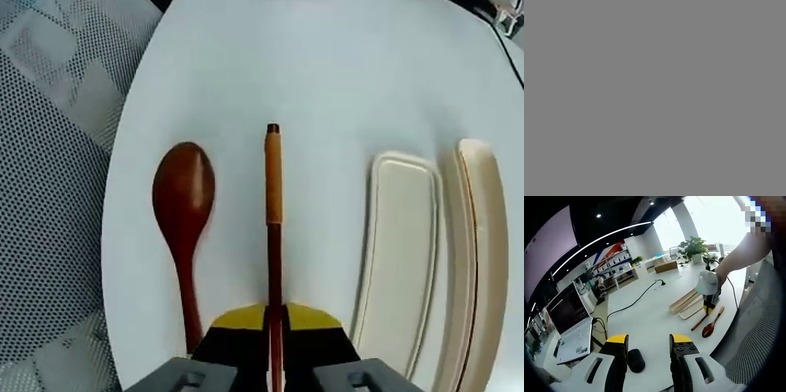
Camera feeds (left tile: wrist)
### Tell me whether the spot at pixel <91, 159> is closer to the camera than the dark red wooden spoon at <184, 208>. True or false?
false

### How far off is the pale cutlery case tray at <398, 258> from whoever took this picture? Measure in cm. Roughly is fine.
12 cm

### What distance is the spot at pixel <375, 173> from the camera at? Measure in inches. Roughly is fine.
5 in

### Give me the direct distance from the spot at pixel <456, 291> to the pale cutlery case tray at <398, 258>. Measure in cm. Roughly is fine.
6 cm

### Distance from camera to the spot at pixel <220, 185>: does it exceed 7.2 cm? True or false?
true

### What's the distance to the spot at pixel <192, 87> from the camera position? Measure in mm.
158 mm

